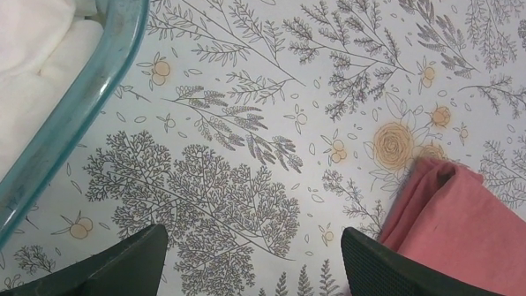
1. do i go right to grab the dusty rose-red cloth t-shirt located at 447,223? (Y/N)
Y.
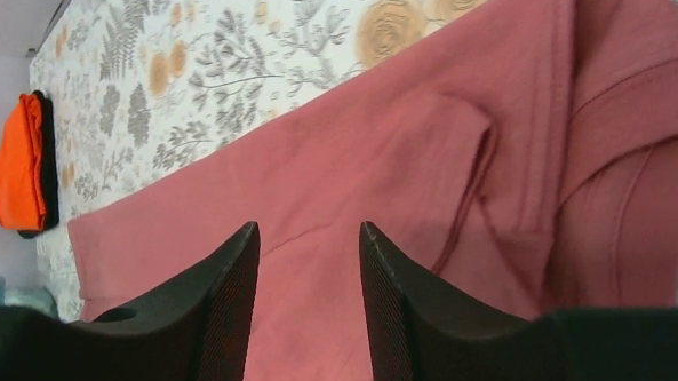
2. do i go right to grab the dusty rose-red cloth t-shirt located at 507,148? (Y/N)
Y.
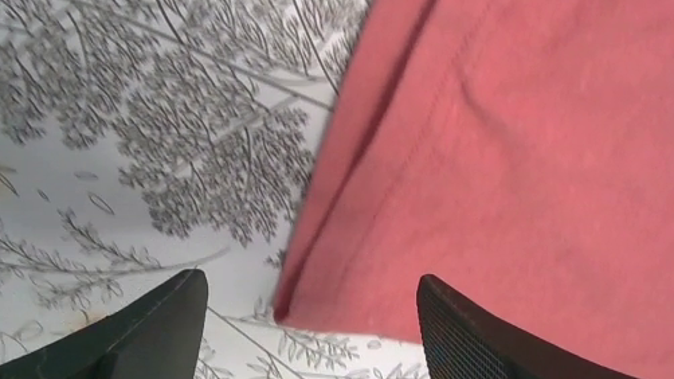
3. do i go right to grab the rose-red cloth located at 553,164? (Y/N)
Y.
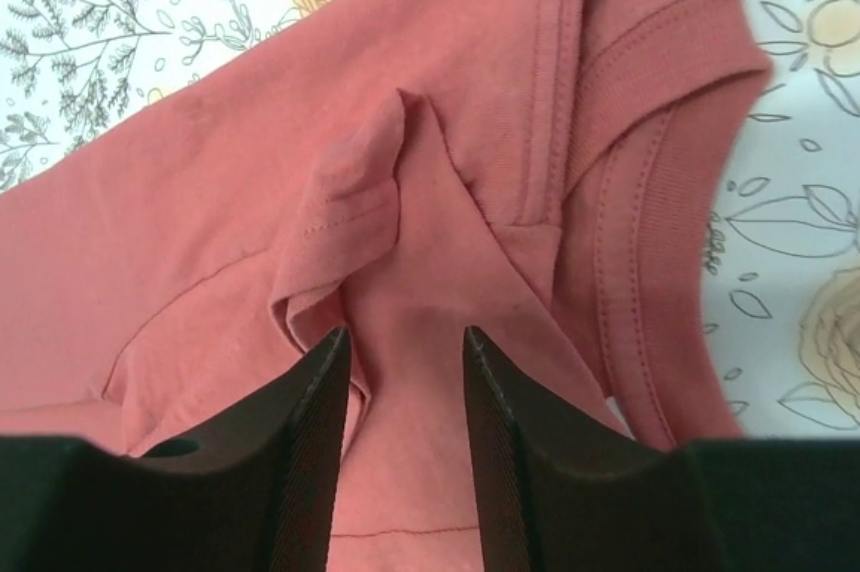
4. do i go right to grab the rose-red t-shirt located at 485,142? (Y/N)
Y.
